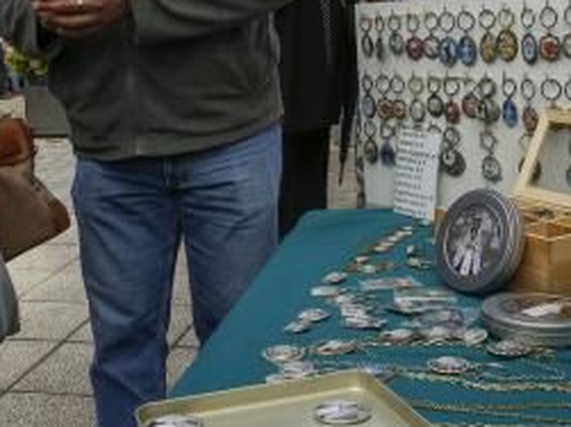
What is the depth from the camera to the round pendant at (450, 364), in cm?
139.5
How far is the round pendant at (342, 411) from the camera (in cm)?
88.8
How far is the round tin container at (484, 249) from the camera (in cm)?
174.5
